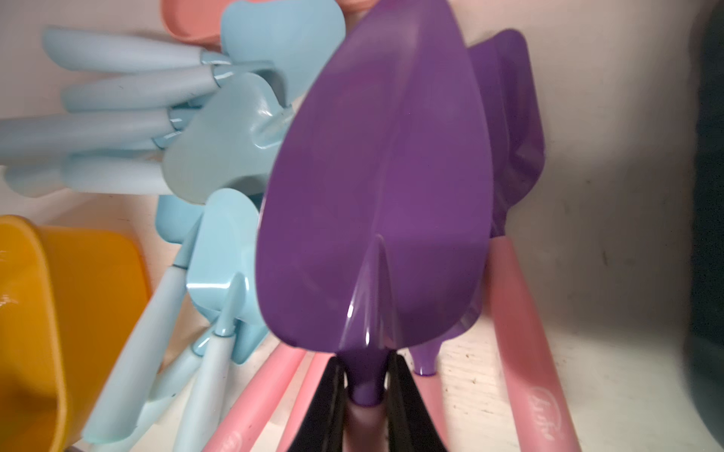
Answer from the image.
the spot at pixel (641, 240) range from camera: 0.133 meters.
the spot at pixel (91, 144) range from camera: 0.167 meters.
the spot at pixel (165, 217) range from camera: 0.204 meters.
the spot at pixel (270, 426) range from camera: 0.189 meters.
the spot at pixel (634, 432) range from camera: 0.133 meters.
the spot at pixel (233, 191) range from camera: 0.164 meters.
